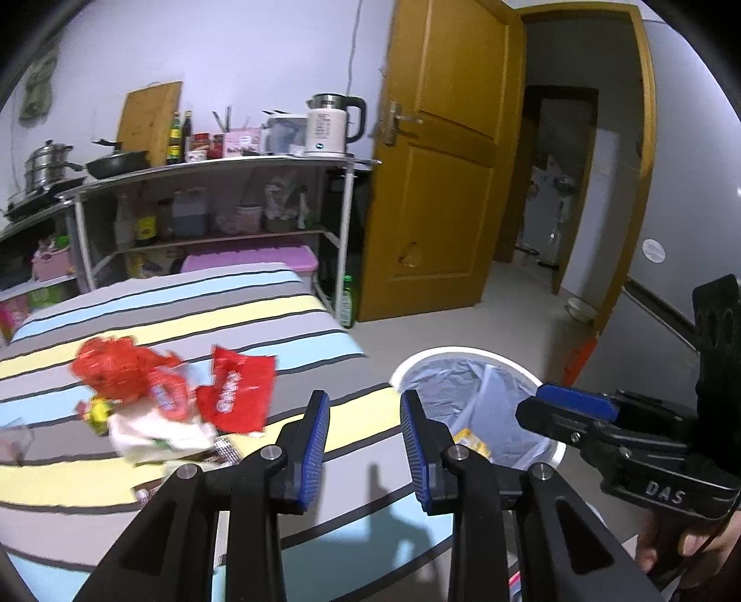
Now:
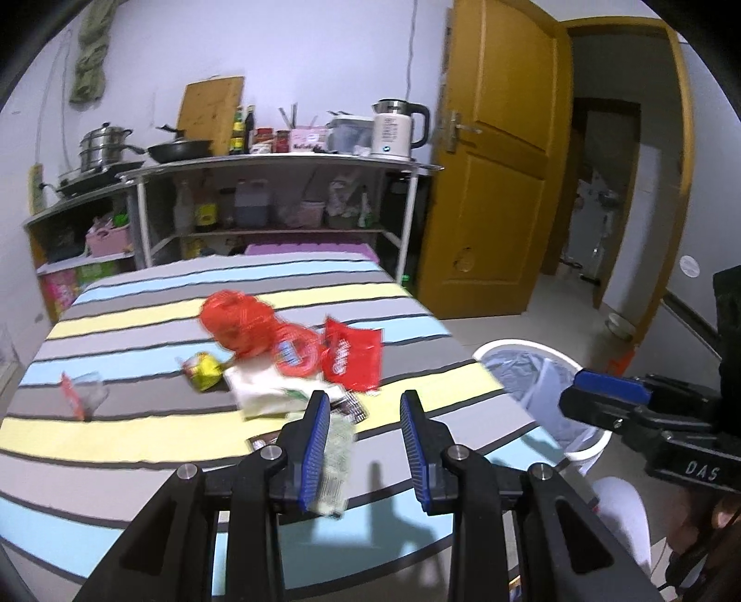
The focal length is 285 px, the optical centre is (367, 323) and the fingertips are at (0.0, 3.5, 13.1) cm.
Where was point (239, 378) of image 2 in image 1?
[117, 427]
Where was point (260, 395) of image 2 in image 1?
[133, 445]
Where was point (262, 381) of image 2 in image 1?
[142, 427]
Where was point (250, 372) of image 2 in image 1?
[129, 419]
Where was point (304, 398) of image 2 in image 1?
[171, 449]
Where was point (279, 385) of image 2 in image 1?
[152, 433]
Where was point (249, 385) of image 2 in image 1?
[123, 435]
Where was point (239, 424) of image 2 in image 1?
[130, 470]
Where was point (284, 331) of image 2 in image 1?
[153, 375]
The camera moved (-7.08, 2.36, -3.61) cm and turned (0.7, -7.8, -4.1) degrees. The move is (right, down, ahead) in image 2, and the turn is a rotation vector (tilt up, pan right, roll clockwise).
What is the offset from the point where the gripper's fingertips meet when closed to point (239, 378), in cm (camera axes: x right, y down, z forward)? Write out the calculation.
In image 1: (117, 427)
Lens distortion: too large to triangulate
Depth ≈ 19.3 cm
Right of the camera ≈ -9.5 cm
Down from the camera ≈ 4.1 cm
Offset = (right, down, depth) - fingertips = (-9.5, 4.1, 19.3) - (0.0, 3.5, 13.1) = (-9.5, 0.6, 6.2) cm
If I closed now, would that point be between the fingertips? no
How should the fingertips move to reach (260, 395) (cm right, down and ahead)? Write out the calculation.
In image 1: (133, 445)
Lens distortion: too large to triangulate
Depth ≈ 19.1 cm
Right of the camera ≈ -7.7 cm
Down from the camera ≈ 5.2 cm
Offset = (right, down, depth) - fingertips = (-7.7, 5.2, 19.1) - (0.0, 3.5, 13.1) = (-7.7, 1.7, 6.0) cm
If I closed now, would that point be between the fingertips? no
